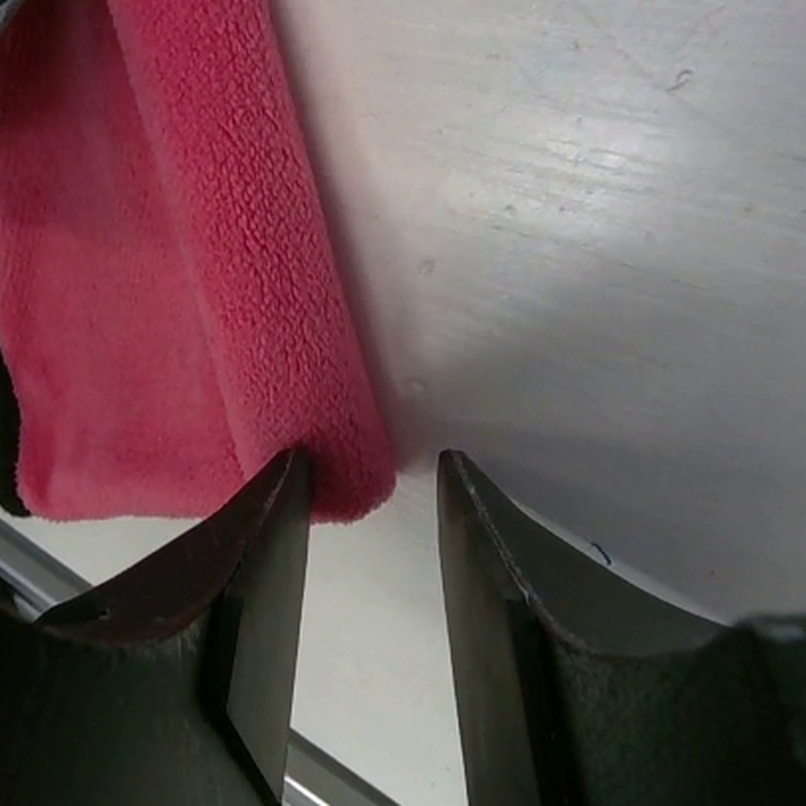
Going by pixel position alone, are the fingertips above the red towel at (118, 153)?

No.

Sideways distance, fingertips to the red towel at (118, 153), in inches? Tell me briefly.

Roughly 2.1 inches left for the red towel at (118, 153).

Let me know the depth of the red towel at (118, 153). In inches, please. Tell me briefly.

Estimated at 6.3 inches.

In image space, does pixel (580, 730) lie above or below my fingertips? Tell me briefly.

In the photo, pixel (580, 730) is below the fingertips.

